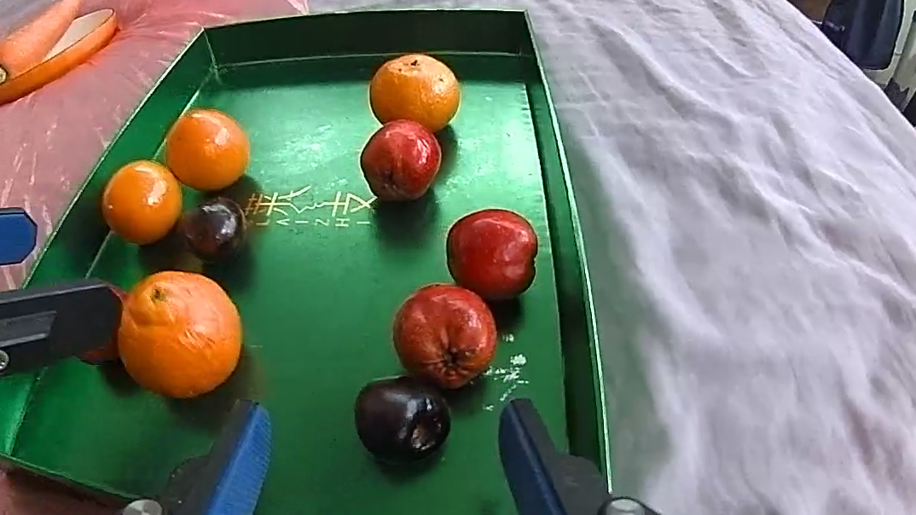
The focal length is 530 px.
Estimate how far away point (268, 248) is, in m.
0.222
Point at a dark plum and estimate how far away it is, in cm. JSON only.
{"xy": [402, 417], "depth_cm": 14.5}
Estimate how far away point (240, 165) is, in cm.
23.9
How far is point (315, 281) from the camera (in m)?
0.208
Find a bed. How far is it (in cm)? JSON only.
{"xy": [784, 215], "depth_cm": 18.8}
